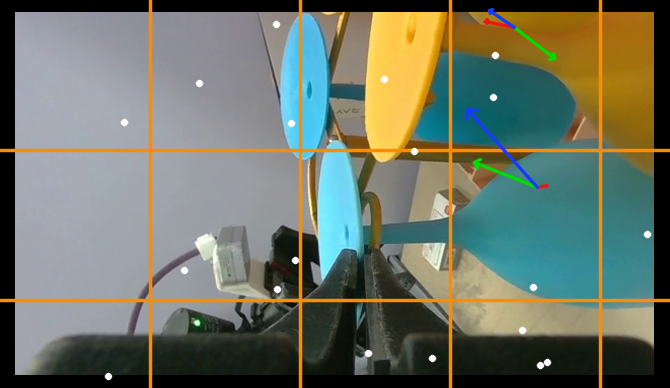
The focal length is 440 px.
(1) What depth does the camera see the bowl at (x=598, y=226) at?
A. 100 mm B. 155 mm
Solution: B
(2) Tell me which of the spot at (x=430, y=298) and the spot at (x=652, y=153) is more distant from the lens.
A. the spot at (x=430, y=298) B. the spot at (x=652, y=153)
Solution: A
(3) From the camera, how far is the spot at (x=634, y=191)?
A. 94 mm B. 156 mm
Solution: B
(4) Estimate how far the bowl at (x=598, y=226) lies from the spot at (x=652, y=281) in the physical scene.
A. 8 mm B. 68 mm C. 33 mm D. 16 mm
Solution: C
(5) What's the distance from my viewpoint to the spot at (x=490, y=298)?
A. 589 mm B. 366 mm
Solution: A
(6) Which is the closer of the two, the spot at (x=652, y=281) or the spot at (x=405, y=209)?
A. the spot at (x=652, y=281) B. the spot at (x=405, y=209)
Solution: A
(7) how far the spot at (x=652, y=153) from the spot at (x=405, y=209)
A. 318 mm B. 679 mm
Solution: B
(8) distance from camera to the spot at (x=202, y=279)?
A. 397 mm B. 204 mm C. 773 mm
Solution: C
